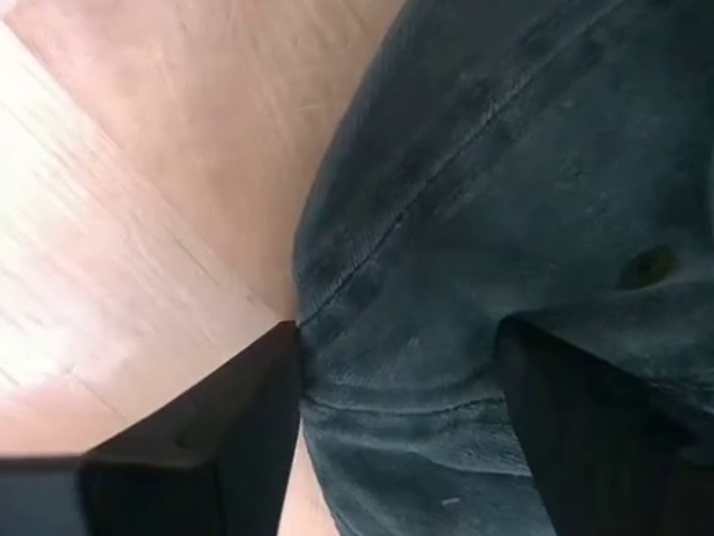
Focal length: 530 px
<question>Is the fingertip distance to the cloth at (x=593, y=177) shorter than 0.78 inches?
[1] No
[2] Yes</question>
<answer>1</answer>
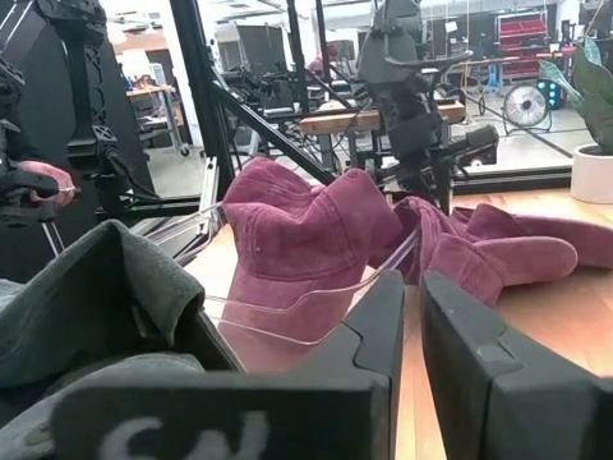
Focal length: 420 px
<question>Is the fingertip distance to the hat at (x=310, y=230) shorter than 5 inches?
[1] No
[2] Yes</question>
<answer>1</answer>
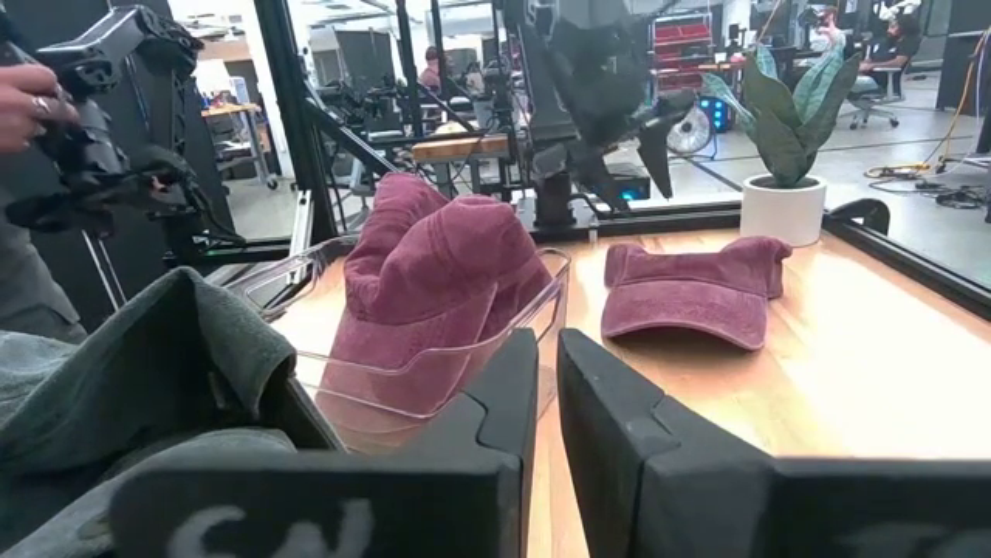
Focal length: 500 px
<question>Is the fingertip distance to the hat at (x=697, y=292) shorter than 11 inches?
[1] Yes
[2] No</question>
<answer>2</answer>
